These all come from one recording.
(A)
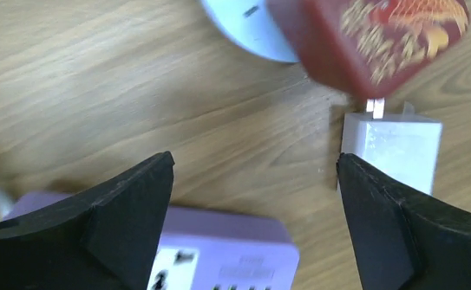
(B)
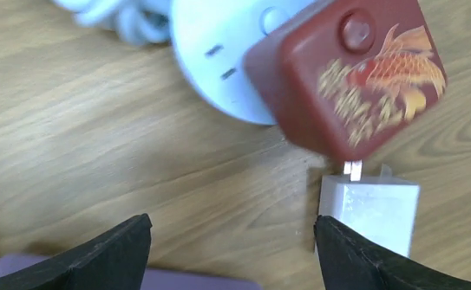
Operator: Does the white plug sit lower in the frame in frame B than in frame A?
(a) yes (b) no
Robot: a
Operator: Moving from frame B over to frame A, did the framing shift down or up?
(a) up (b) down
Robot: b
